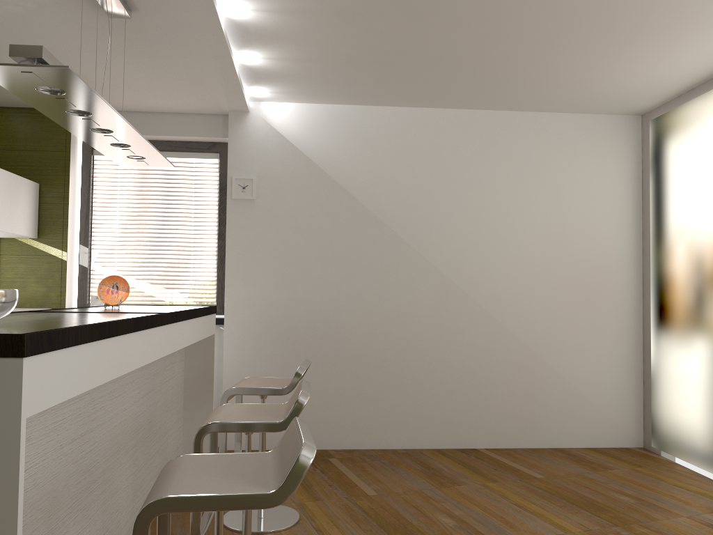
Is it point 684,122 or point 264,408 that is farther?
point 684,122

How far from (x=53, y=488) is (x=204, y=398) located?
2.20 m

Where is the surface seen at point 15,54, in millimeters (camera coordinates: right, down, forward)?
(-1173, -732, 2125)

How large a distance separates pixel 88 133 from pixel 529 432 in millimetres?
3908

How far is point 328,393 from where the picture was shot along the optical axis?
489 cm

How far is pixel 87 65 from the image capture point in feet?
12.9

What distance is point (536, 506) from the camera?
361 centimetres

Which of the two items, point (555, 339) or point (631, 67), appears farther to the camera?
point (555, 339)

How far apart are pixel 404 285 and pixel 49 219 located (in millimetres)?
2861

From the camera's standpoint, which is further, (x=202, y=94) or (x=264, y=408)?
(x=202, y=94)

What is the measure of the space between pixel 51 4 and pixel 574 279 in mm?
4124

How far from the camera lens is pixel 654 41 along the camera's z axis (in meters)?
3.67

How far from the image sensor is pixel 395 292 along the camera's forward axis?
16.3 ft

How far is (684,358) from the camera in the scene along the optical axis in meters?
4.50

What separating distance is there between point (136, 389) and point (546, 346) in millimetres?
3284

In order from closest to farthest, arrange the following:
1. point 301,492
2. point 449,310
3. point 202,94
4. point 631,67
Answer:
point 301,492
point 631,67
point 202,94
point 449,310

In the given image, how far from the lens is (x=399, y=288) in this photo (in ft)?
16.3

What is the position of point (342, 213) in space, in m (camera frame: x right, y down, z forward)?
(-0.11, -0.43, 4.95)

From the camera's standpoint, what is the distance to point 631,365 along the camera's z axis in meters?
5.09

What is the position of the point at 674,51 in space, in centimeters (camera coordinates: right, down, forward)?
(197, -133, 382)

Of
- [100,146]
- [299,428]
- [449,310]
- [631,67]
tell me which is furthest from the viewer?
[449,310]

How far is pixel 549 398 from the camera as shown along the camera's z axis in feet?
16.5

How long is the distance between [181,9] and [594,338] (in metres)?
3.93
